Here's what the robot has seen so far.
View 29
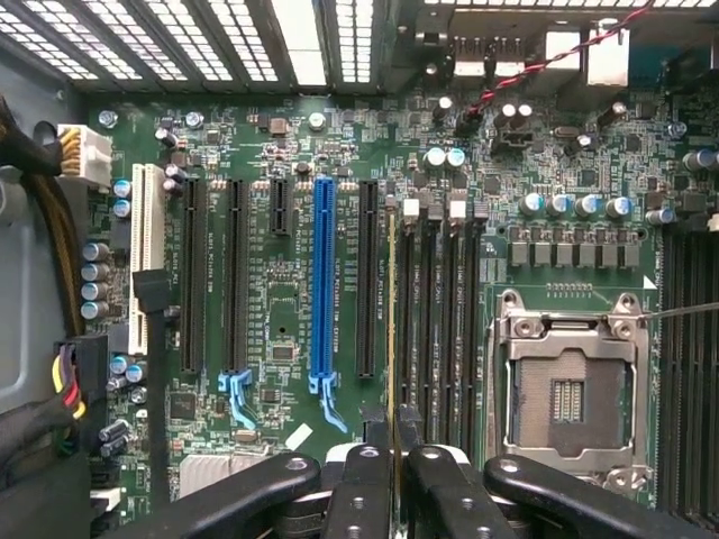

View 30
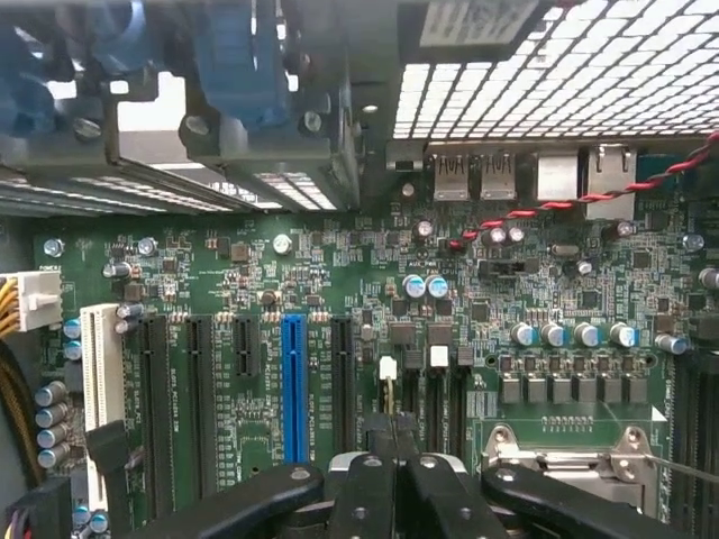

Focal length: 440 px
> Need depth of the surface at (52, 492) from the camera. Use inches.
7.3
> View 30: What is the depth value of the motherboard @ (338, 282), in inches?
7.4
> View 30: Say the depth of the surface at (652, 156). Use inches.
6.6
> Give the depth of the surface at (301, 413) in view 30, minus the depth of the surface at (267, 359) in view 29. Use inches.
-1.1
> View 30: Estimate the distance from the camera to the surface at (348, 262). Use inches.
7.4
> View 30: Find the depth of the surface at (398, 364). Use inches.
7.4
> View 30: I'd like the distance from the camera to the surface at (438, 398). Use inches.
7.4
